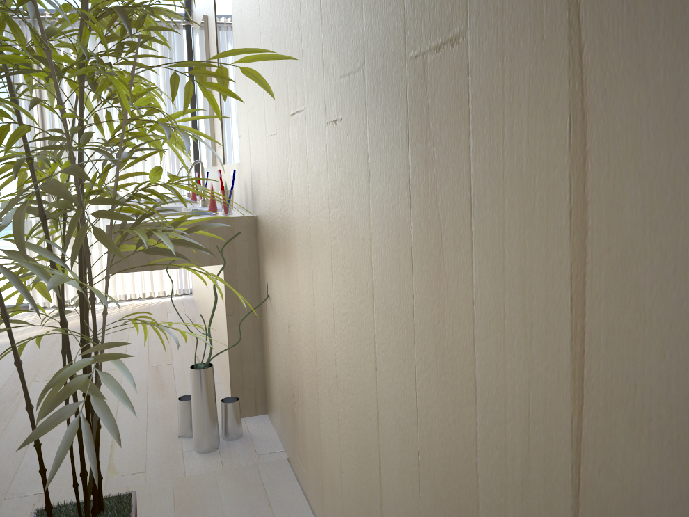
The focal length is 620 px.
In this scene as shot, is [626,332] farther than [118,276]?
No

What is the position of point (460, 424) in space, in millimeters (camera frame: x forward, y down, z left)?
(822, 217, -152)

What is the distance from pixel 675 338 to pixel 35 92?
468 cm

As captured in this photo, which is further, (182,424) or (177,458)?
(182,424)

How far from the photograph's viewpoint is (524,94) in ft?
2.02

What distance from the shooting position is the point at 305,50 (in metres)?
1.43

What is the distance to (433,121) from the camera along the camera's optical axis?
818mm

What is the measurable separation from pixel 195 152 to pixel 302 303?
10.9ft

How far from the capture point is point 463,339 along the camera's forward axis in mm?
791

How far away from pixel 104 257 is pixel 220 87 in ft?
12.4

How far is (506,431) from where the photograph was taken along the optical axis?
0.71m

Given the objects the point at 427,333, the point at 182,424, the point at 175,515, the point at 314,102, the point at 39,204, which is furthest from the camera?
the point at 182,424

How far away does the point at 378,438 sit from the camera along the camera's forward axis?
3.78ft

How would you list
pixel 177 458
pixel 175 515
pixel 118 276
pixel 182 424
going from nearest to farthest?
1. pixel 175 515
2. pixel 177 458
3. pixel 182 424
4. pixel 118 276

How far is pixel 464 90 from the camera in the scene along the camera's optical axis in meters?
0.73

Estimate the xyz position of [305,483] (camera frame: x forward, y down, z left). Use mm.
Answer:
(1817, 647, 112)

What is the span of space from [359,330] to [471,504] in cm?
45

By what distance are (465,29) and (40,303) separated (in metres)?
4.41

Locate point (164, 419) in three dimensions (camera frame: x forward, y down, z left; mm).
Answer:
(2414, 621, 694)

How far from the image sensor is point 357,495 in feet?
4.32

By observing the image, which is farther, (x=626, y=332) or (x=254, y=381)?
(x=254, y=381)

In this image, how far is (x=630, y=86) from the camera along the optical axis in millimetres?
480

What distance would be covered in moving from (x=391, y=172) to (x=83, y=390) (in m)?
0.60
